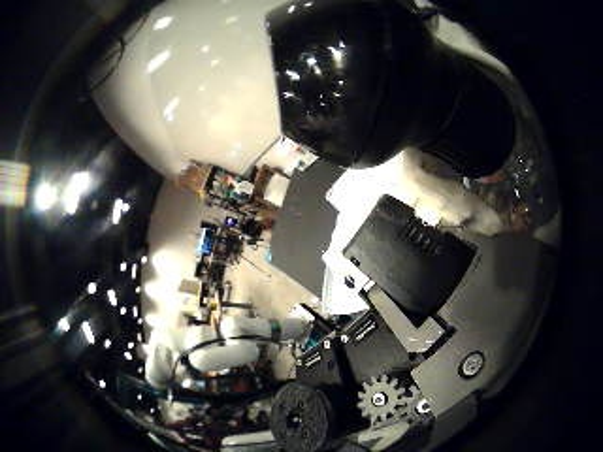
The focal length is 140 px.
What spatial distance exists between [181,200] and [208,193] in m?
3.71

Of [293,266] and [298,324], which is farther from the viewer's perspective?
[293,266]

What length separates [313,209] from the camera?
0.63 meters

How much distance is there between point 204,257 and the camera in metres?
4.60

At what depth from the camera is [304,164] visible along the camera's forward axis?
30.63 inches

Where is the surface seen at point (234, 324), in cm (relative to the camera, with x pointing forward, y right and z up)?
(35.4, -20.5, -31.8)

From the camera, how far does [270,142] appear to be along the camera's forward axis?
124.1cm

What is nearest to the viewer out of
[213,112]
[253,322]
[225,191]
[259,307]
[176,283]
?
[253,322]

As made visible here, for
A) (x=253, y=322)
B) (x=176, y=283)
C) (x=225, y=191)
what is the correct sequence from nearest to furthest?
1. (x=253, y=322)
2. (x=225, y=191)
3. (x=176, y=283)

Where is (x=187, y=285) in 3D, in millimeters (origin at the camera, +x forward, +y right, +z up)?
(3959, -4055, -2256)

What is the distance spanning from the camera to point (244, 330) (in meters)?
0.36

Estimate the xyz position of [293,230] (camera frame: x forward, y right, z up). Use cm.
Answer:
(71.0, -3.8, -4.1)

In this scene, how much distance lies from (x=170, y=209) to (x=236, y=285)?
380.3 centimetres

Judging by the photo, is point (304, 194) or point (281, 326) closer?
point (281, 326)

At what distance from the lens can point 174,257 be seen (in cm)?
399.7

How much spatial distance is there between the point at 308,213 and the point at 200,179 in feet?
7.03

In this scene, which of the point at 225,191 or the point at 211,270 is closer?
the point at 225,191

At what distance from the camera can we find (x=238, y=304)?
2.27m

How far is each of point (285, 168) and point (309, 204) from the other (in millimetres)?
1109

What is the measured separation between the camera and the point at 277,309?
188.4cm

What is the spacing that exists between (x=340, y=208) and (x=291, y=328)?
1.610 ft

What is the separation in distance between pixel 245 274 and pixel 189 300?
326.0cm

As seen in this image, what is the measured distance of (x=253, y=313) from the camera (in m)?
2.36
